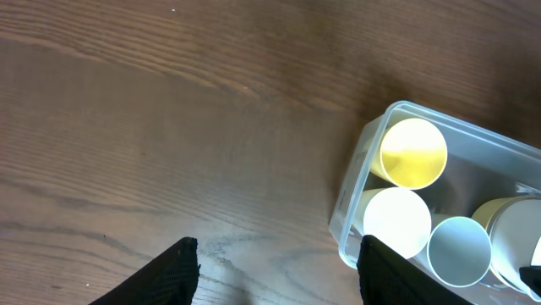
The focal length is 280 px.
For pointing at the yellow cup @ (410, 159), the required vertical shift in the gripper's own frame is down.
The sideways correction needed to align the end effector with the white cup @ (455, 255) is 8.6 inches right.
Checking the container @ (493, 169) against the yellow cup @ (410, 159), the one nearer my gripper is the yellow cup.
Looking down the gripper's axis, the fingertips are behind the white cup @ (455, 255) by 6.6 inches.
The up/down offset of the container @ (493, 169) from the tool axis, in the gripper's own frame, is 4.7 inches down.
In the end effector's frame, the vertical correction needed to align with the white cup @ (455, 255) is 7.1 inches down.
